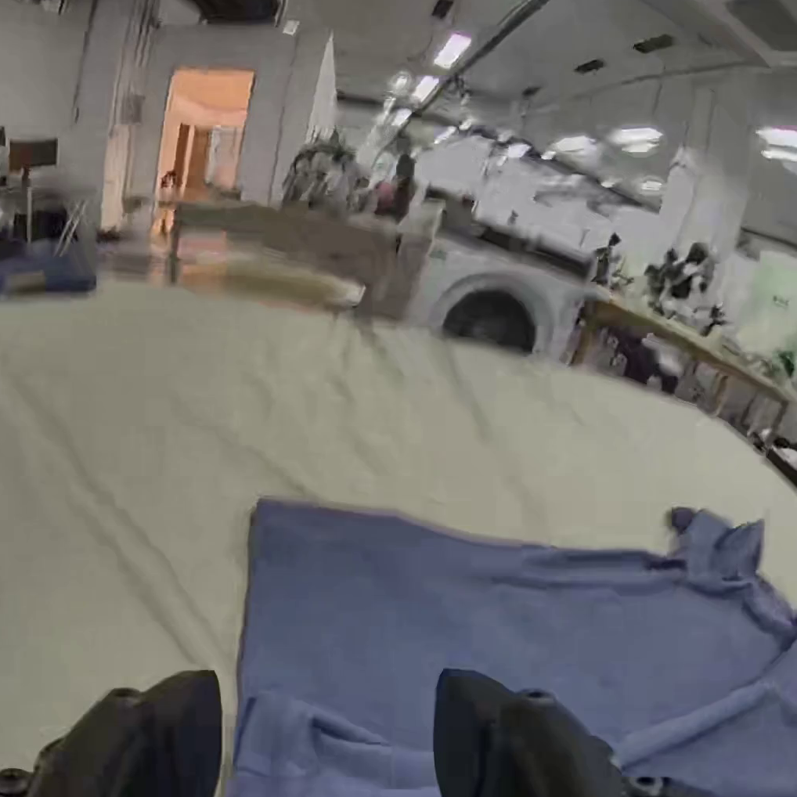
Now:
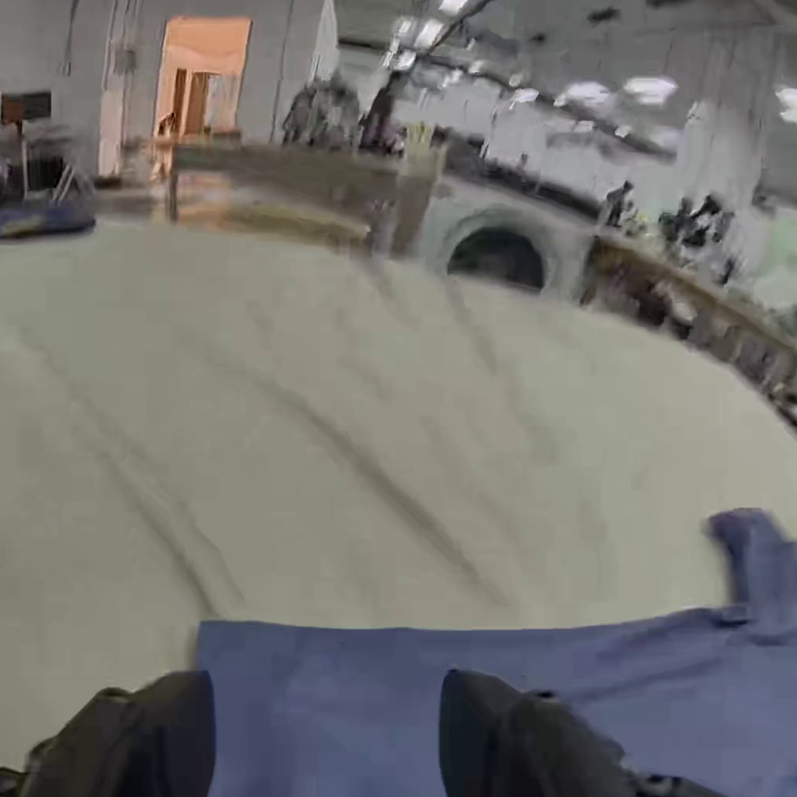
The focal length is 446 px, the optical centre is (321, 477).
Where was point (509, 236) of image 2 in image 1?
[501, 300]
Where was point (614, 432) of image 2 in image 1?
[604, 489]
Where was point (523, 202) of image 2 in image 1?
[515, 263]
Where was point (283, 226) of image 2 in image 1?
[279, 287]
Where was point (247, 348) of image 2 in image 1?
[241, 411]
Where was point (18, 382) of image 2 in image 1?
[16, 435]
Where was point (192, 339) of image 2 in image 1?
[188, 400]
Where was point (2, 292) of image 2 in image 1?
[3, 342]
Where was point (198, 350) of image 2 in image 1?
[194, 411]
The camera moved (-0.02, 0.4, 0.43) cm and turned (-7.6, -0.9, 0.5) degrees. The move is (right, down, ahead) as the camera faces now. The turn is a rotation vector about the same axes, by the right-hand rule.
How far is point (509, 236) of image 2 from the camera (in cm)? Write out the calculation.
Match in image 1: (501, 300)
Lens distortion: too large to triangulate
Depth by eye ≈ 125.4 cm
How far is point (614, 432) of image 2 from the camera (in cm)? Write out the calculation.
Match in image 1: (604, 489)
Lens distortion: too large to triangulate
Depth by eye ≈ 45.9 cm
